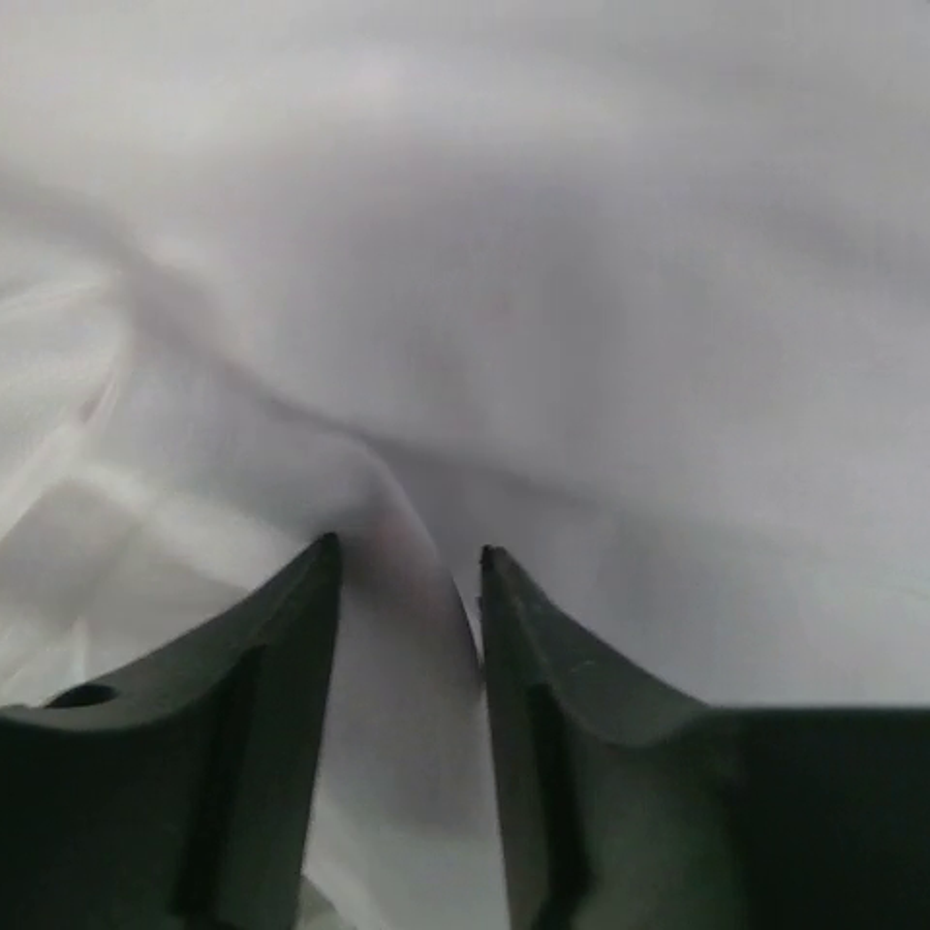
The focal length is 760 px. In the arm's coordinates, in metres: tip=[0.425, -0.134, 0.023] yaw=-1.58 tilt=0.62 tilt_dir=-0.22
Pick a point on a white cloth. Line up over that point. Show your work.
White cloth: pixel (659, 299)
Where the gripper would land: (406, 551)
Gap right in the image ≈ 0.049 m
Gap up in the image ≈ 0.050 m
Image right, in the arm's axes = (cos(yaw), sin(yaw)) = (cos(-1.58), sin(-1.58)) = (-0.009, -1.000)
Image up, in the arm's axes = (-sin(yaw), cos(yaw)) = (1.000, -0.009)
Move = gap right · image right + gap up · image up = 0.049 · (-0.009, -1.000) + 0.050 · (1.000, -0.009) = (0.050, -0.049) m
Target = tip + move = (0.425, -0.134) + (0.050, -0.049) = (0.475, -0.183) m
Distance to move = √(0.050² + (-0.049)²) = 0.070 m
Lined up to begin with (within 0.02 m)? 0.070 ≥ 0.02, so no
